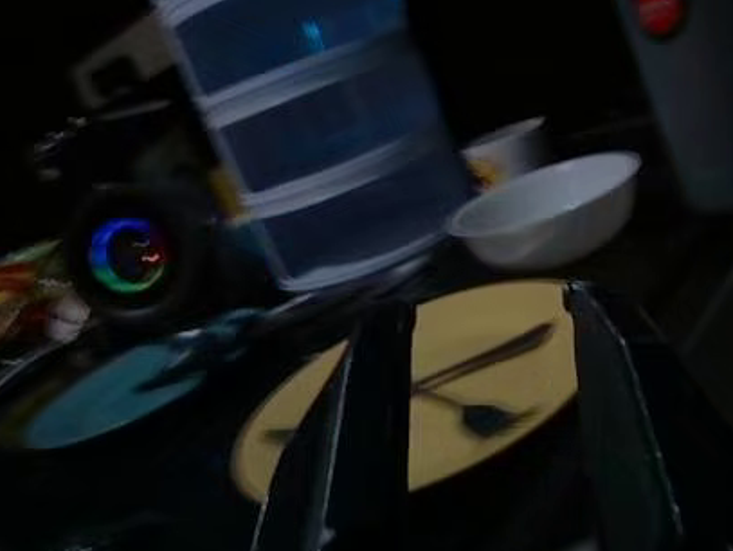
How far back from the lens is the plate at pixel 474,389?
40.6 cm
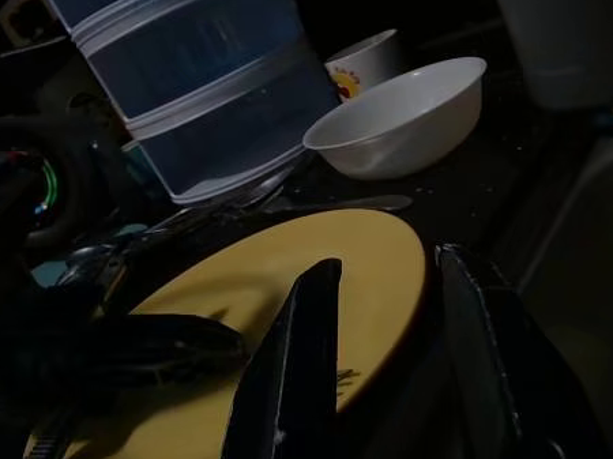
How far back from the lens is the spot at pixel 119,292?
47.9 cm
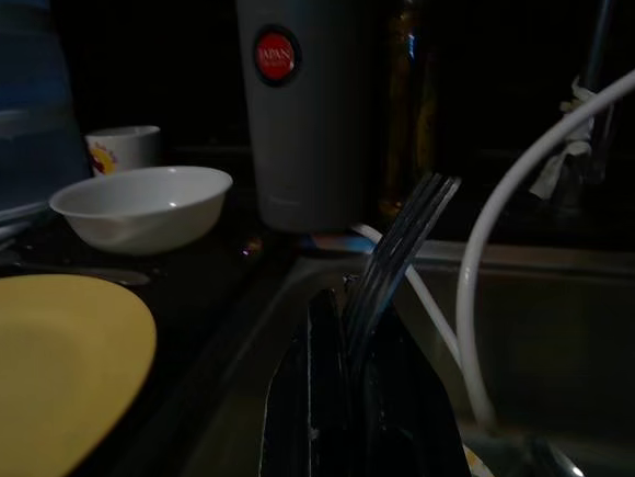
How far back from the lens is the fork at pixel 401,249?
7.9 cm
